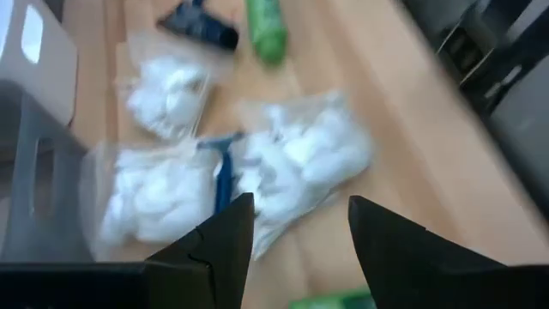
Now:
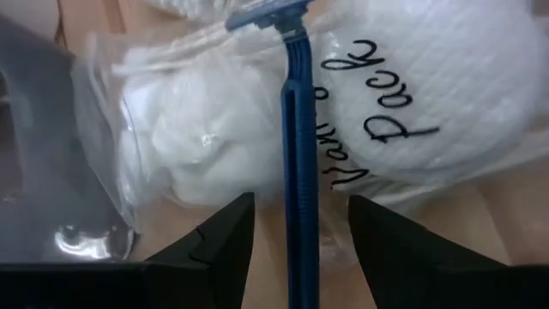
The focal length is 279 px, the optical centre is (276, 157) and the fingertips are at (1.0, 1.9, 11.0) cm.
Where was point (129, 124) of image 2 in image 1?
[118, 192]
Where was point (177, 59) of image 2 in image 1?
[153, 162]
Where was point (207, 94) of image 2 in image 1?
[169, 179]
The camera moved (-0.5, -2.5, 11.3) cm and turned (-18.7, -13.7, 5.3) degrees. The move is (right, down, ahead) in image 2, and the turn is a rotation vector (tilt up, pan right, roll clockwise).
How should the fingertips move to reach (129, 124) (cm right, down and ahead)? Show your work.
Match in image 1: (118, 192)
Lens distortion: small
With the camera's turn undone = (118, 192) rotated by (18.7, 13.7, -5.3) degrees = (196, 111)
Parallax in x = 196 - 129 = 67 px
Pixels from centre = 196 - 276 = -80 px
Depth = (focal length × move right - pixels from centre × move ahead) / parallax = (279 × (-0.5) - (-80) × 11.3) / 67 = (-139.5 - (-904)) / 67 = 764.5 / 67 = 11.4 cm
Right of the camera = (x - centre x) × depth / focal length = (129 - 276) × 11.4 / 279 = -6.0 cm
Down from the camera = (y - centre y) × depth / focal length = (124 - 157) × 11.4 / 279 = -1.3 cm
Offset = (right, down, depth) - fingertips = (-6.0, -1.3, 11.4) - (1.0, 1.9, 11.0) = (-7.0, -3.2, 0.4) cm
Would closing now pinch that exact spot? no
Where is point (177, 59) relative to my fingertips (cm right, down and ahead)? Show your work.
Match in image 1: (153, 162)
Lens distortion: small
With the camera's turn undone = (153, 162) rotated by (18.7, 13.7, -5.3) degrees = (220, 79)
Parallax in x = 220 - 177 = 43 px
Pixels from centre = 220 - 276 = -56 px
Depth = (focal length × move right - pixels from centre × move ahead) / parallax = (279 × (-0.5) - (-56) × 11.3) / 43 = (-139.5 - (-632.8)) / 43 = 493.3 / 43 = 11.5 cm
Right of the camera = (x - centre x) × depth / focal length = (177 - 276) × 11.5 / 279 = -4.1 cm
Down from the camera = (y - centre y) × depth / focal length = (59 - 157) × 11.5 / 279 = -4.0 cm
Offset = (right, down, depth) - fingertips = (-4.1, -4.0, 11.5) - (1.0, 1.9, 11.0) = (-5.1, -5.9, 0.5) cm
Would closing now pinch that exact spot? no
